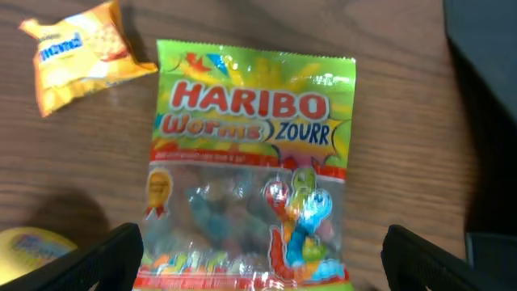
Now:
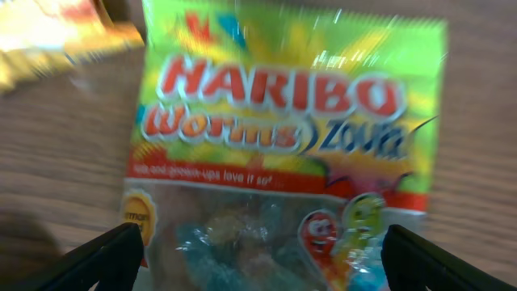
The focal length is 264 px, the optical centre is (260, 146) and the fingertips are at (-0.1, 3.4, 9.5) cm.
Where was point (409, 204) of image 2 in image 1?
[333, 174]
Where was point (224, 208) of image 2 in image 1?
[215, 177]
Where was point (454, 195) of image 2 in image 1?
[367, 170]
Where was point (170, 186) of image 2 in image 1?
[180, 164]
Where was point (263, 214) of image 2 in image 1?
[240, 180]
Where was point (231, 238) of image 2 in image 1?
[220, 196]
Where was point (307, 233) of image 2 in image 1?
[269, 192]
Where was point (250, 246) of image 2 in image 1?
[232, 201]
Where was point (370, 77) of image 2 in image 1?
[308, 94]
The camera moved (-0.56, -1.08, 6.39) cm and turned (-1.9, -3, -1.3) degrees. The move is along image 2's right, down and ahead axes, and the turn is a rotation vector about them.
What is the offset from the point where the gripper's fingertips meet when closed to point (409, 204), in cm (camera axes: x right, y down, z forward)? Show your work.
In image 1: (333, 174)
Lens distortion: small
Without the rotation = (333, 174) rotated by (1.9, 3, 1.3) degrees = (347, 167)
Shift in x = 347 - 409 = -62 px
Pixels from centre = 347 - 260 = 87 px
Depth = (focal length * move right - pixels from centre * move ahead) / shift = (264 * (-0.56) - 87 * 6.39) / (-62) = (-147.84 - 555.93) / (-62) = -703.77 / (-62) = 11.4 cm
Right of the camera = (x - centre x) * depth / focal length = (409 - 260) * 11.4 / 264 = 6.4 cm
Down from the camera = (y - centre y) * depth / focal length = (204 - 146) * 11.4 / 264 = 2.5 cm
From the fingertips = (right, down, depth) - fingertips = (6.4, 2.5, 11.4) - (-0.1, 3.4, 9.5) = (6.5, -0.9, 1.9) cm
Would the fingertips close on that exact spot? no
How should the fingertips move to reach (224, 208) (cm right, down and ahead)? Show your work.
In image 1: (215, 177)
Lens distortion: small
Without the rotation = (215, 177) rotated by (1.9, 3, 1.3) degrees = (229, 167)
Shift in y = 167 - 208 = -41 px
Pixels from centre = 167 - 146 = 21 px
Depth = (focal length * move down - pixels from centre * move ahead) / shift = (264 * (-1.08) - 21 * 6.39) / (-41) = (-285.12 - 134.19) / (-41) = -419.31 / (-41) = 10.2 cm
Right of the camera = (x - centre x) * depth / focal length = (224 - 260) * 10.2 / 264 = -1.4 cm
Down from the camera = (y - centre y) * depth / focal length = (208 - 146) * 10.2 / 264 = 2.4 cm
From the fingertips = (right, down, depth) - fingertips = (-1.4, 2.4, 10.2) - (-0.1, 3.4, 9.5) = (-1.3, -1.0, 0.7) cm
Would the fingertips close on that exact spot? maybe
